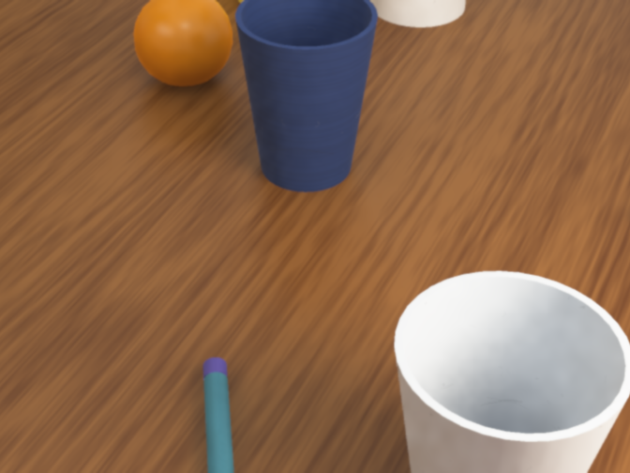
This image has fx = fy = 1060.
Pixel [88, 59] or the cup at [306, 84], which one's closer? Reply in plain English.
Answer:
Between the cup at [306, 84] and pixel [88, 59], the one closer to the camera is the cup at [306, 84].
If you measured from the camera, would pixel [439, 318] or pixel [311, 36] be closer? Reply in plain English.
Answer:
Between pixel [439, 318] and pixel [311, 36], the one that comes first in depth is pixel [439, 318].
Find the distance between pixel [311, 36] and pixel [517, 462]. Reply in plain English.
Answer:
The distance of pixel [311, 36] from pixel [517, 462] is about 31.2 cm.
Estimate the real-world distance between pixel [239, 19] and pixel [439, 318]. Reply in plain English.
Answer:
Measured point to point, pixel [239, 19] and pixel [439, 318] are 21.8 cm apart.
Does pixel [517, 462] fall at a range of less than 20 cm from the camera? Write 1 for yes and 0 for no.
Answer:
0
